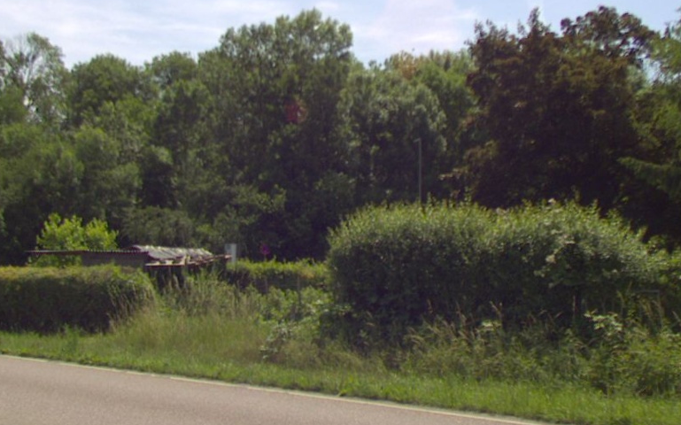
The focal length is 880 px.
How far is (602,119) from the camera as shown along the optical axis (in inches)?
1350

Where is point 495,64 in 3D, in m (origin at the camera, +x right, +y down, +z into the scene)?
(6.16, -5.76, 36.30)

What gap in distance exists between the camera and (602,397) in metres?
10.2

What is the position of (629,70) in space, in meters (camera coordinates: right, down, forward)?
(11.01, -5.31, 35.27)

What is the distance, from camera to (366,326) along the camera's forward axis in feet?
44.0

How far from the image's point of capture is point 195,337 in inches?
593

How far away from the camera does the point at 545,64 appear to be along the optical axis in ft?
127

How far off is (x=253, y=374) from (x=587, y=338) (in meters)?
4.24

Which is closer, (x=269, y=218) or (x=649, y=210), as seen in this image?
(x=649, y=210)

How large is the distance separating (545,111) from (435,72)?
2661 cm

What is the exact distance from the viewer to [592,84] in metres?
35.4

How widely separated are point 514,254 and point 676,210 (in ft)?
84.3

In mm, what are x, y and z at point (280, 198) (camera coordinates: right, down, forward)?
(-3800, -805, 54819)

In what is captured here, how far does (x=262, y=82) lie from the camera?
72.1 metres

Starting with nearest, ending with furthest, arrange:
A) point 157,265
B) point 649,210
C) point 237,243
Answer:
point 157,265, point 649,210, point 237,243

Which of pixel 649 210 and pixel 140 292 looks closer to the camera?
pixel 140 292

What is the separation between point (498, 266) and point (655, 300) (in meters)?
2.02

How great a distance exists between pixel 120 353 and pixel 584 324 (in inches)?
298

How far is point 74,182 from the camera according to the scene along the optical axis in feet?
192

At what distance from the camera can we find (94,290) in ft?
59.3

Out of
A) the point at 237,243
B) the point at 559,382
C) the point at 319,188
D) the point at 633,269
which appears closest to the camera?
the point at 559,382

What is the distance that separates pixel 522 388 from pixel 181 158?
207ft
